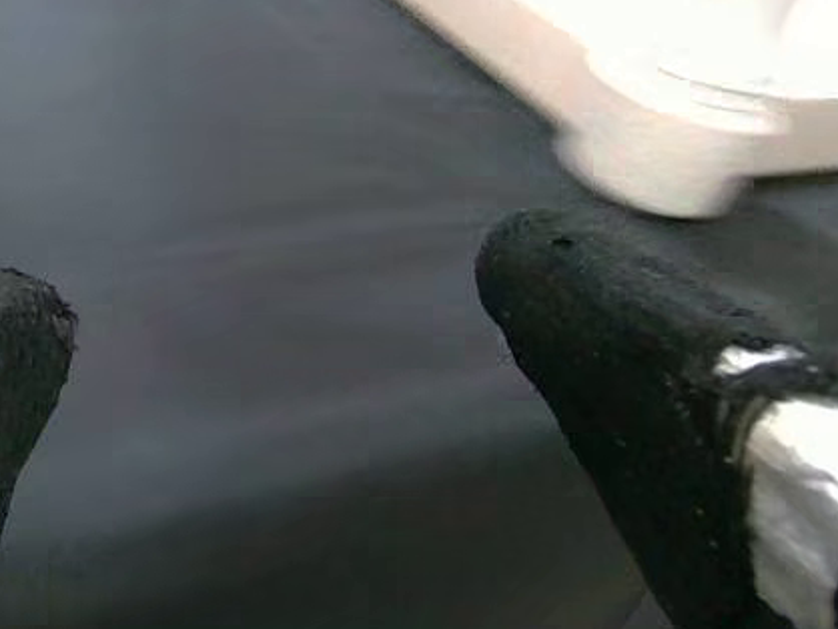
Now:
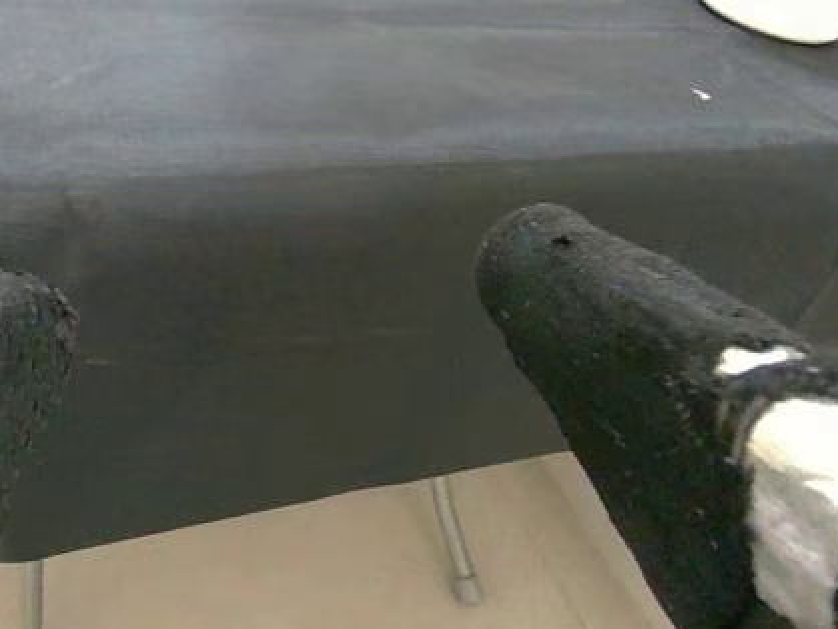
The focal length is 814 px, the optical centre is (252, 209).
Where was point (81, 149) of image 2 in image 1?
out of view
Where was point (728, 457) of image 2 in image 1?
on the gripper
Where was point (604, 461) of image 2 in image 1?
on the gripper
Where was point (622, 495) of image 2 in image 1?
on the gripper
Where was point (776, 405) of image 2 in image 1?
on the gripper
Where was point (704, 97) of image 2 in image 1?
hidden
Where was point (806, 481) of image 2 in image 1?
on the gripper
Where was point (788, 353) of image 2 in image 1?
on the gripper
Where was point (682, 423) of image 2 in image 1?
on the gripper
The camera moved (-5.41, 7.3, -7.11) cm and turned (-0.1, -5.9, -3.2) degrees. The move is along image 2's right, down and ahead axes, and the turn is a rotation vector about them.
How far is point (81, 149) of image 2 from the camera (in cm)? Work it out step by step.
In image 1: out of view, so can't triangulate
Depth: about 17.3 cm
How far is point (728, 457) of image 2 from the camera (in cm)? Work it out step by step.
In image 1: it moves with the camera, so can't triangulate
Depth: about 6.3 cm
